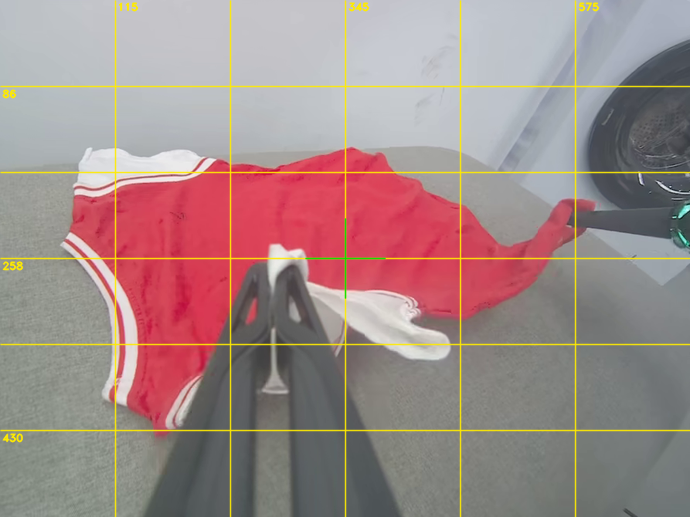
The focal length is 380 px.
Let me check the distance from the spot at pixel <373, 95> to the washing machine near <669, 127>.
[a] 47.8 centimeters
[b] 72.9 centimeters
b
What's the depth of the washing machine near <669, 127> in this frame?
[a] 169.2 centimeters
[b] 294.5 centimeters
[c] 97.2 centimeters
c
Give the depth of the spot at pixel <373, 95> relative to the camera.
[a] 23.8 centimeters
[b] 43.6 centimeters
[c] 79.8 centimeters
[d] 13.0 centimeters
c
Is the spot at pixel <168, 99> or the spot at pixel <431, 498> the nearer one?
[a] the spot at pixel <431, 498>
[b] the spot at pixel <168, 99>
a
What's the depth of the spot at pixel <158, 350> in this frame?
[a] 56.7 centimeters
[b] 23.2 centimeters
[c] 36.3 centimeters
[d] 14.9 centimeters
b
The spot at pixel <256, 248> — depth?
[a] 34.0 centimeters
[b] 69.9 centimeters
a
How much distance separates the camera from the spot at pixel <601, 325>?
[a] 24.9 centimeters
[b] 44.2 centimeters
b
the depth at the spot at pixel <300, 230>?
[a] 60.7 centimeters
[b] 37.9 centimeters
b
